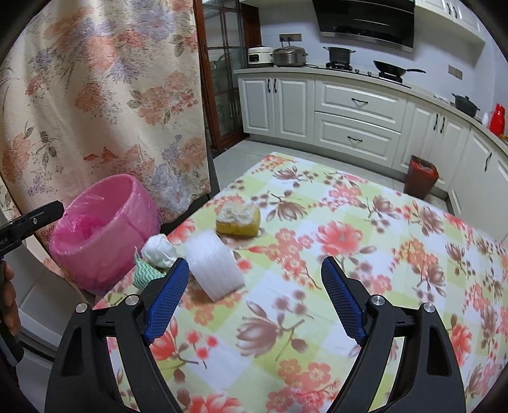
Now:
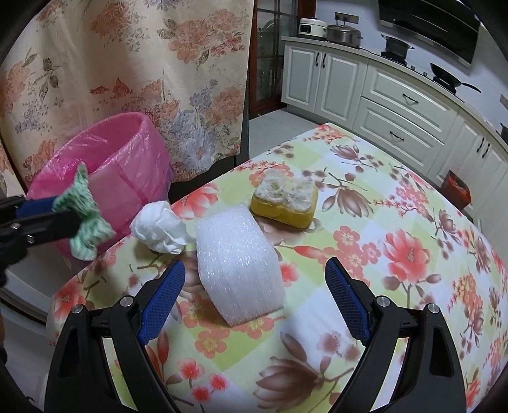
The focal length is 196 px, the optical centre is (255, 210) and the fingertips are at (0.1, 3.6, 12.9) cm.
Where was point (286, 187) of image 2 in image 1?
[236, 211]
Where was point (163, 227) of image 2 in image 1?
[162, 250]
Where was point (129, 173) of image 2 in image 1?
[133, 220]
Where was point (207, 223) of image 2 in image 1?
[190, 244]
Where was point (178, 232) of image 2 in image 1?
[172, 253]
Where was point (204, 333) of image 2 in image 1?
[198, 310]
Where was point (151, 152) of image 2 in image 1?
[144, 203]
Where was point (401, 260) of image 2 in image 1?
[333, 242]
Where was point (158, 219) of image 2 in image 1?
[158, 245]
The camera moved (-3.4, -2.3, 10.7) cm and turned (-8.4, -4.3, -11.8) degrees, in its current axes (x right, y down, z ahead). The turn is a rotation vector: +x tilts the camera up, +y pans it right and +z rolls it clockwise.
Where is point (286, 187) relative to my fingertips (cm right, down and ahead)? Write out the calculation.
In image 1: (236, 211)
Lens distortion: small
Corrected for the turn = (236, 211) rotated by (8.4, 4.3, 11.8) degrees = (254, 180)
Disparity in x = 254 - 286 = -32 px
Pixels from centre = 254 - 255 = -1 px
Depth = (focal length × move right - pixels from centre × move ahead) / disparity = (196 × (-3.4) - (-1) × 10.7) / (-32) = (-666.4 - (-10.7)) / (-32) = -655.7 / (-32) = 20.5 cm
Right of the camera ≈ 3.4 cm
Down from the camera ≈ -2.4 cm
From the fingertips = (right, down, depth) - fingertips = (3.4, -2.4, 20.5) - (0.1, 3.6, 12.9) = (3.3, -6.0, 7.6) cm
If I closed now, would that point be between the fingertips? no
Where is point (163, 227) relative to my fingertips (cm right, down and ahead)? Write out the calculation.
In image 1: (162, 250)
Lens distortion: too large to triangulate
Depth by eye ≈ 16.0 cm
Right of the camera ≈ -8.1 cm
Down from the camera ≈ 1.5 cm
From the fingertips = (right, down, depth) - fingertips = (-8.1, 1.5, 16.0) - (0.1, 3.6, 12.9) = (-8.2, -2.1, 3.1) cm
If I closed now, would that point be between the fingertips? no
